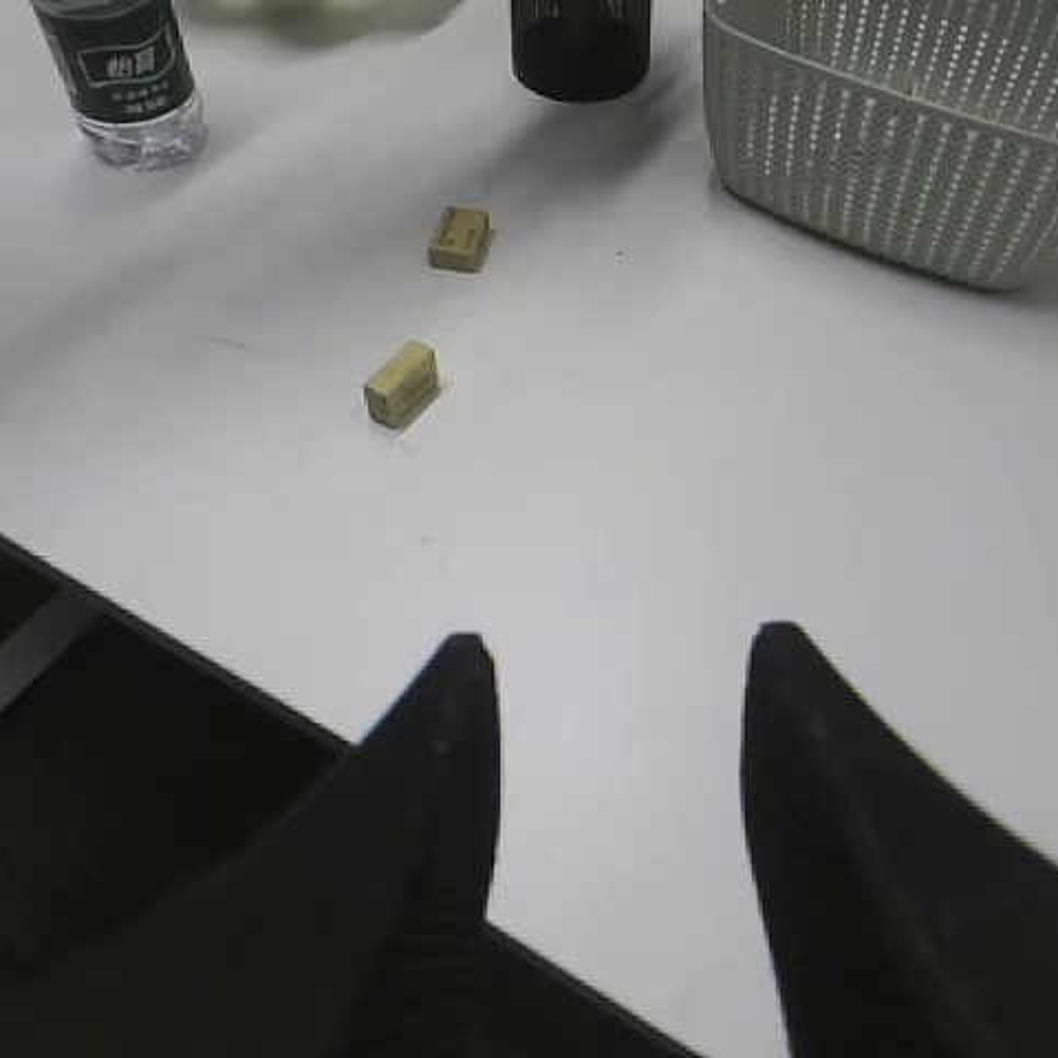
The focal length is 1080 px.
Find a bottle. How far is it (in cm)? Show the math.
Location: (122, 76)
Opposite edges: (67, 92), (188, 57)
Size in the image = sqrt((188 - 67)**2 + (92 - 57)**2) = 126 px
Actual size ~ 5.8 cm
Distance = focal length * actual size / size in the image = 1080 * 5.8 / 126 = 49.7 cm
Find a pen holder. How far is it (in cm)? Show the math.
Location: (583, 49)
Opposite edges: (512, 51), (649, 51)
Size in the image = 649 - 512 = 137 px
Actual size ~ 7.4 cm
Distance = focal length * actual size / size in the image = 1080 * 7.4 / 137 = 58.3 cm
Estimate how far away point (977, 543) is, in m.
0.42
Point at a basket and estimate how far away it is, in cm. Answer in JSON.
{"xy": [942, 133], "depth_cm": 44.8}
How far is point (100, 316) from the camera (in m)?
0.48
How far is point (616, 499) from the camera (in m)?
0.42
